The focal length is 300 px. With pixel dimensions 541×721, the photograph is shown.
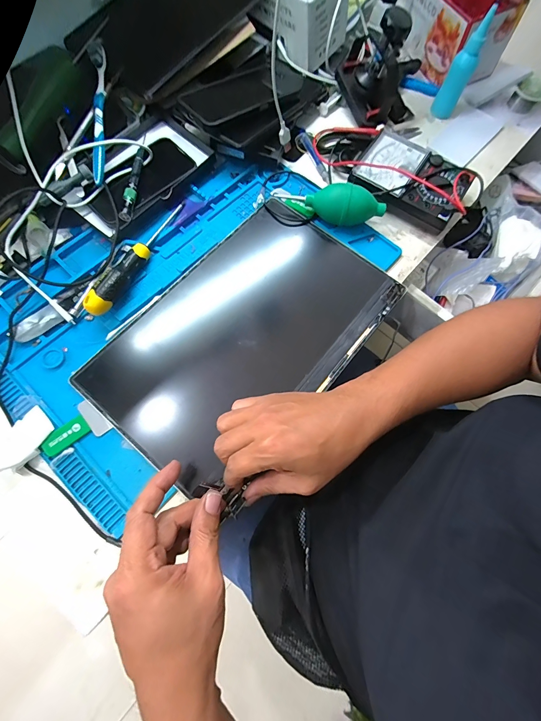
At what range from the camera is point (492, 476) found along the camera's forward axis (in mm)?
224

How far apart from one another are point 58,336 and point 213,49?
1.593 feet

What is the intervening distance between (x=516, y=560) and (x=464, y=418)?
0.130 metres

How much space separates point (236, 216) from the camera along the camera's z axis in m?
0.425

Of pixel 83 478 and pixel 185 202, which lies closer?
pixel 83 478

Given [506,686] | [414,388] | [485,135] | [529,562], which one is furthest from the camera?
[485,135]

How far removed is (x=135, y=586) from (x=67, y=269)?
1.184ft

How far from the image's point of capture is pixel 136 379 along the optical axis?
1133 mm

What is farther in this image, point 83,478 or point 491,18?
point 491,18

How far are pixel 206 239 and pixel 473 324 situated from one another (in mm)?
331

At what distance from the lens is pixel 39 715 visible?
0.895m

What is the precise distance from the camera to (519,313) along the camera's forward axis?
29.9cm

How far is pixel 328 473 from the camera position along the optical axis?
0.835ft

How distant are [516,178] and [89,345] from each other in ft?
2.512

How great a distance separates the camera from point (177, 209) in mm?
417

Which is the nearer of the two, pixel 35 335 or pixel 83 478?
pixel 83 478

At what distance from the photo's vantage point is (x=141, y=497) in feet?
0.790

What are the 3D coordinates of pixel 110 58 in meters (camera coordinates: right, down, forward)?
(-0.215, -0.406, 0.404)

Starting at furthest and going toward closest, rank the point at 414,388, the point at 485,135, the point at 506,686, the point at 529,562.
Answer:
the point at 485,135 → the point at 414,388 → the point at 529,562 → the point at 506,686

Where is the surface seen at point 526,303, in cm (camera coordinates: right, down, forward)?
(26.4, -5.9, 31.0)

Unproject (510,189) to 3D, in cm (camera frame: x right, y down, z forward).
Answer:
(43.7, -31.1, 54.9)

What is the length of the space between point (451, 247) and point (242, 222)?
0.358 meters

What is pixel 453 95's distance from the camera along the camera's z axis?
504 millimetres
